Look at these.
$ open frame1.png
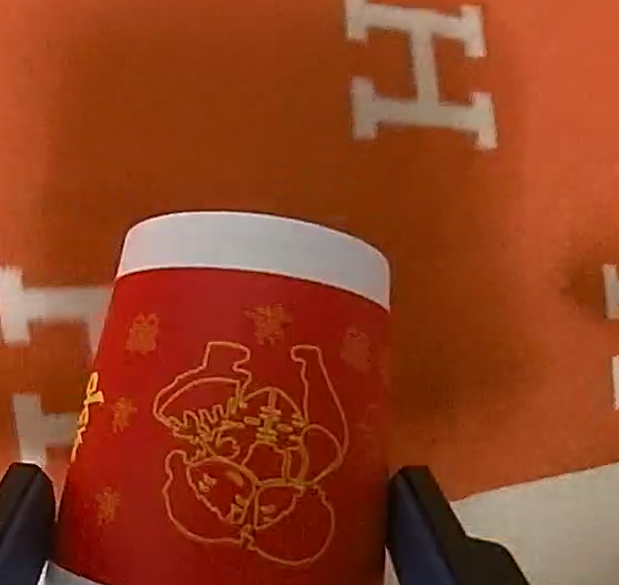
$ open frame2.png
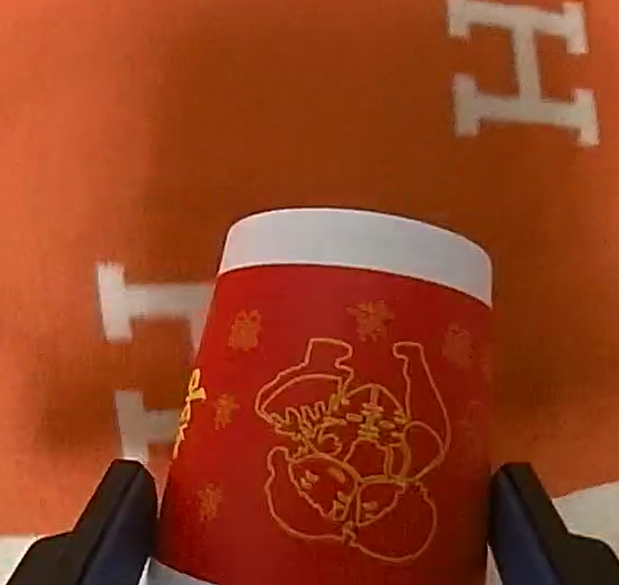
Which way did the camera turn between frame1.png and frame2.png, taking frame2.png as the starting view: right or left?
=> right
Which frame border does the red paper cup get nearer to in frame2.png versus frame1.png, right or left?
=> right
